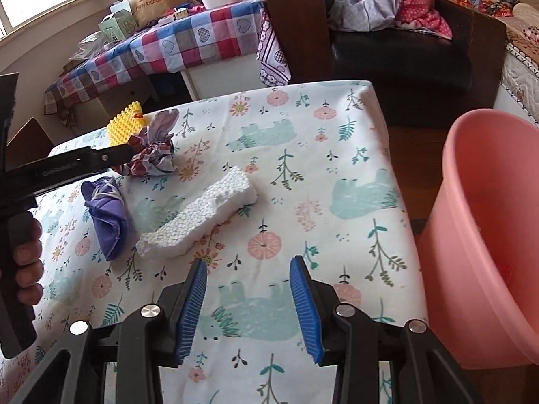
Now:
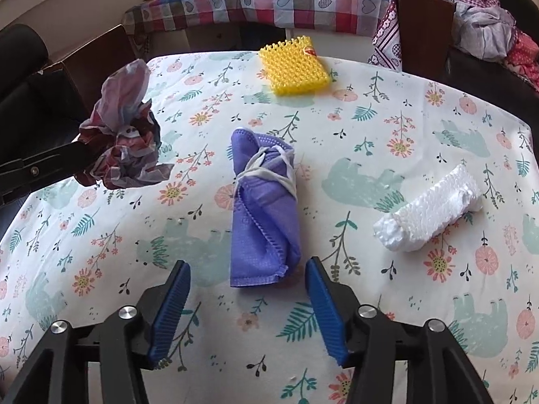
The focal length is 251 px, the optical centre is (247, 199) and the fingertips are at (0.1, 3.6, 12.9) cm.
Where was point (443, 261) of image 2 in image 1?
[208, 258]
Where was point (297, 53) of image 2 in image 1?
[127, 121]
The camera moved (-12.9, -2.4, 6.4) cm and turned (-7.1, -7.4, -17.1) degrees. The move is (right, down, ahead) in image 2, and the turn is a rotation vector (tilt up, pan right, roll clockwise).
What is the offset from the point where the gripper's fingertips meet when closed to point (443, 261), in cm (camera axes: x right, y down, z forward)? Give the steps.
In image 1: (208, 258)
Lens distortion: too large to triangulate
Depth ≈ 11.2 cm
Right of the camera ≈ 11.7 cm
Down from the camera ≈ 3.7 cm
From the fingertips = (right, down, depth) - fingertips = (11.7, 3.7, 11.2) - (0.1, 3.6, 12.9) = (11.6, 0.1, -1.7) cm
Between the fingers? no
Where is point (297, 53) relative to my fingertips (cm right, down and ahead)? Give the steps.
In image 1: (127, 121)
Lens distortion: too large to triangulate
Depth ≈ 22.4 cm
Right of the camera ≈ 5.1 cm
Down from the camera ≈ -15.2 cm
From the fingertips = (right, down, depth) - fingertips = (5.1, -15.2, 22.4) - (0.1, 3.6, 12.9) = (5.0, -18.8, 9.5) cm
Between the fingers? no
